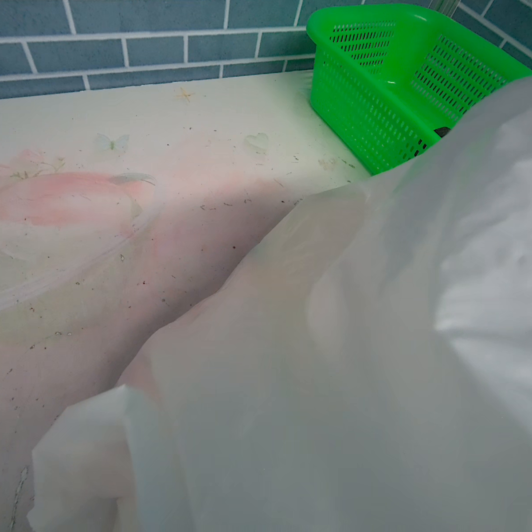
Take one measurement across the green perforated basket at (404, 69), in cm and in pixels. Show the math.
Actual span ~ 25.3 cm
Edge pixels: (321, 116), (454, 20)
Span in pixels = sqrt((454 - 321)**2 + (116 - 20)**2) = 164 px
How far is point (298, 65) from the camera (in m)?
0.548
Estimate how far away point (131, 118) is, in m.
0.410
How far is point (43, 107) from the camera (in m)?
0.396
